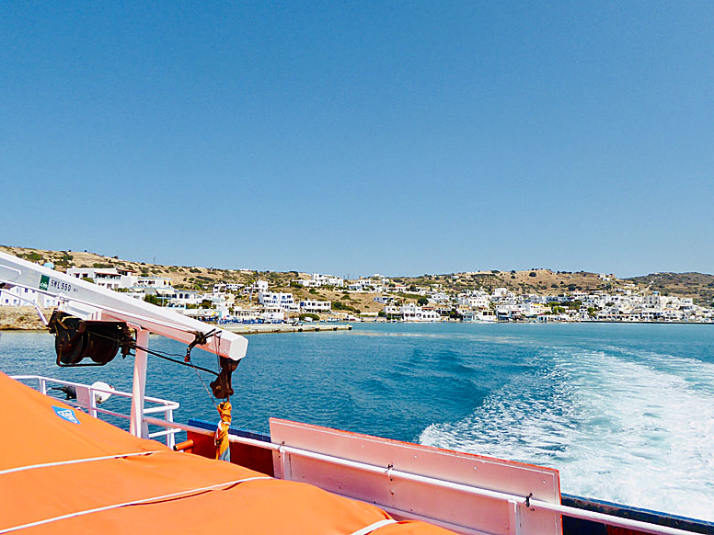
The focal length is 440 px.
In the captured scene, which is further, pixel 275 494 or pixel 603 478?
pixel 603 478

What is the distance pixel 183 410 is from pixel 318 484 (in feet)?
55.5

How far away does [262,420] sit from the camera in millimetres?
17977

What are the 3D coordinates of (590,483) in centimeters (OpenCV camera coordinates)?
(488, 452, 920)

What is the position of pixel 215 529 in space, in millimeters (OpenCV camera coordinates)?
(-800, 1493, 2538)

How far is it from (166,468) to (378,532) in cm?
185

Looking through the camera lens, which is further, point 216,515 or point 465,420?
point 465,420

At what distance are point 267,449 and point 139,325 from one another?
1.97m

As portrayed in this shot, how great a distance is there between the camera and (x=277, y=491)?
10.2 feet

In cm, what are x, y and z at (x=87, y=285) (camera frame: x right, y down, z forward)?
(-307, 21, 513)

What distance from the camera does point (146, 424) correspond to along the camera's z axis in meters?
5.83

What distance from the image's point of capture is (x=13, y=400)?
340 centimetres

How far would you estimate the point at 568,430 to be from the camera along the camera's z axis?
13.5 m

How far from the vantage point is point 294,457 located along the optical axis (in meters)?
4.62

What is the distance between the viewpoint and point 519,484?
3.37 meters

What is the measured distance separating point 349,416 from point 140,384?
1400 centimetres

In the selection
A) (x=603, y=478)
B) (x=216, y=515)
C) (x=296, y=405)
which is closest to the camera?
(x=216, y=515)

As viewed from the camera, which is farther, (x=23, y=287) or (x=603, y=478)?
(x=603, y=478)

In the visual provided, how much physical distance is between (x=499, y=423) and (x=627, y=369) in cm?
1739

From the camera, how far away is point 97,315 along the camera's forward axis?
5.10 meters

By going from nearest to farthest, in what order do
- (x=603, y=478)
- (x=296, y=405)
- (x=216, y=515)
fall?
(x=216, y=515) < (x=603, y=478) < (x=296, y=405)

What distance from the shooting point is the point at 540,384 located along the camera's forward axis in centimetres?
2376

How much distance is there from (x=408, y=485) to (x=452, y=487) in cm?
50
